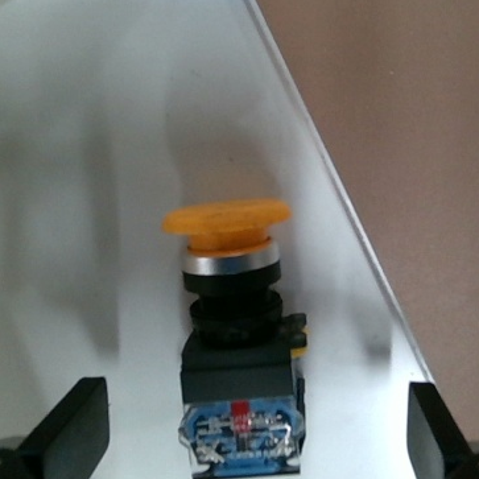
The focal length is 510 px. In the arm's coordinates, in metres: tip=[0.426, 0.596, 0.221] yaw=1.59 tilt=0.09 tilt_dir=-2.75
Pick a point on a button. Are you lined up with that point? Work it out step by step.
Button: pixel (234, 331)
Where the gripper would land: (262, 393)
Error right in the image ~ -0.007 m
Error up in the image ~ 0.024 m
Image right, in the arm's axes = (cos(yaw), sin(yaw)) = (cos(1.59), sin(1.59)) = (-0.019, 1.000)
Image up, in the arm's axes = (-sin(yaw), cos(yaw)) = (-1.000, -0.019)
Move = error right * image right + error up * image up = -0.007 * (-0.019, 1.000) + 0.024 * (-1.000, -0.019) = (-0.024, -0.007) m
Target = tip + move = (0.426, 0.596) + (-0.024, -0.007) = (0.402, 0.589) m
Distance to move = sqrt((-0.024)**2 + (-0.007)**2) = 0.025 m
Lined up (within 0.02 m)? 0.025 >= 0.02, so no
